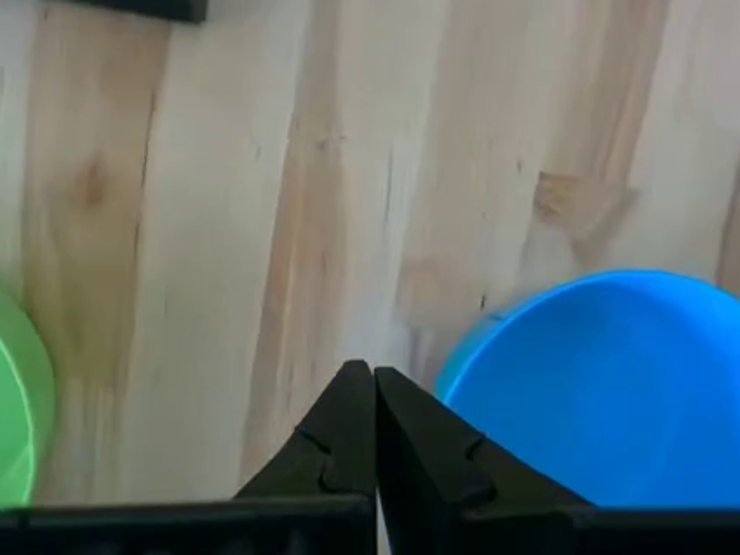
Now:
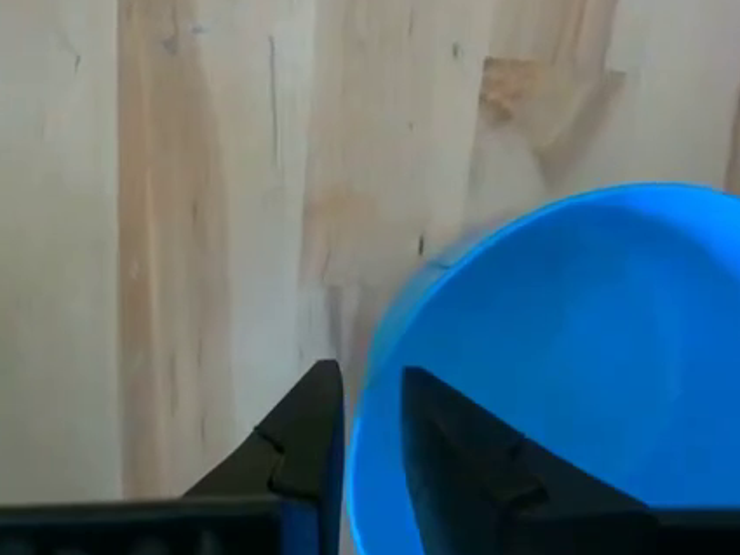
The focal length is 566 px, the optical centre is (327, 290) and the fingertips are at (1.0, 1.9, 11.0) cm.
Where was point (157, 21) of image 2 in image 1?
[315, 130]
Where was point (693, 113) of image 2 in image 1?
[691, 224]
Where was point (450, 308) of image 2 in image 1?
[501, 351]
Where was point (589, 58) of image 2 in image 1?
[615, 177]
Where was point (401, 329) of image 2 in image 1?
[464, 364]
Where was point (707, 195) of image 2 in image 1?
[693, 284]
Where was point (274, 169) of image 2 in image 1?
[382, 240]
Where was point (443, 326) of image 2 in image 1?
[495, 364]
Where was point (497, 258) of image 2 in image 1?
[537, 316]
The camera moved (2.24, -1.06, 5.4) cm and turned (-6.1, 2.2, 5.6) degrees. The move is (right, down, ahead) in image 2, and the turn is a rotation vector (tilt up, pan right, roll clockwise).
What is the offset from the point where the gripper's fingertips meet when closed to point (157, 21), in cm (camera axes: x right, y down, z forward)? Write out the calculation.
Match in image 1: (315, 130)
Lens distortion: small
Corrected for the turn = (315, 130) rotated by (6.1, -2.2, -5.6) degrees = (273, 65)
Parallax in x = 273 - 157 = 116 px
Pixels from centre = 273 - 327 = -54 px
Depth = (focal length * move right - pixels from centre * move ahead) / parallax = (566 * 2.24 - (-54) * 5.4) / 116 = (1267.84 - (-291.6)) / 116 = 1559.44 / 116 = 13.4 cm
Right of the camera = (x - centre x) * depth / focal length = (157 - 327) * 13.4 / 566 = -4.0 cm
Down from the camera = (y - centre y) * depth / focal length = (21 - 290) * 13.4 / 566 = -6.4 cm
From the fingertips = (right, down, depth) - fingertips = (-4.0, -6.4, 13.4) - (1.0, 1.9, 11.0) = (-5.0, -8.3, 2.4) cm
Between the fingers? no
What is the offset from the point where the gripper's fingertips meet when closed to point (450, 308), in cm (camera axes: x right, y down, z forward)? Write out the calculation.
Match in image 1: (501, 351)
Lens distortion: small
Corrected for the turn = (501, 351) rotated by (6.1, -2.2, -5.6) degrees = (479, 274)
Parallax in y = 274 - 308 = -34 px
Pixels from centre = 274 - 290 = -16 px
Depth = (focal length * move down - pixels from centre * move ahead) / parallax = (566 * (-1.06) - (-16) * 5.4) / (-34) = (-599.96 - (-86.4)) / (-34) = -513.56 / (-34) = 15.1 cm
Right of the camera = (x - centre x) * depth / focal length = (450 - 327) * 15.1 / 566 = 3.3 cm
Down from the camera = (y - centre y) * depth / focal length = (308 - 290) * 15.1 / 566 = 0.5 cm
From the fingertips = (right, down, depth) - fingertips = (3.3, 0.5, 15.1) - (1.0, 1.9, 11.0) = (2.3, -1.4, 4.1) cm
Between the fingers? no
